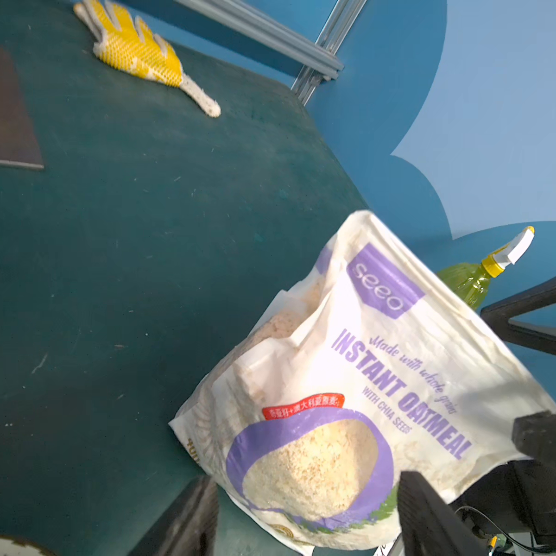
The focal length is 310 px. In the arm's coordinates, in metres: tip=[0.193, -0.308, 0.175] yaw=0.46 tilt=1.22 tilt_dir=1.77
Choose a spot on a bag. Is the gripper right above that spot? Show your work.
Bag: at (368, 383)
Going straight down, the gripper lands at: (162, 520)
Offset right in the image ≈ 0.039 m
Offset up in the image ≈ 0.041 m
Image right, in the arm's axes = (cos(yaw), sin(yaw)) = (cos(0.46), sin(0.46)) = (0.896, 0.444)
Image up, in the arm's axes = (-sin(yaw), cos(yaw)) = (-0.444, 0.896)
Move = offset right · image right + offset up · image up = 0.039 · (0.896, 0.444) + 0.041 · (-0.444, 0.896) = (0.017, 0.054) m
New position = tip + move = (0.193, -0.308) + (0.017, 0.054) = (0.210, -0.254) m
Distance to move = √(0.017² + 0.054²) = 0.057 m
Lined up (within 0.02 m)? 0.057 ≥ 0.02, so no
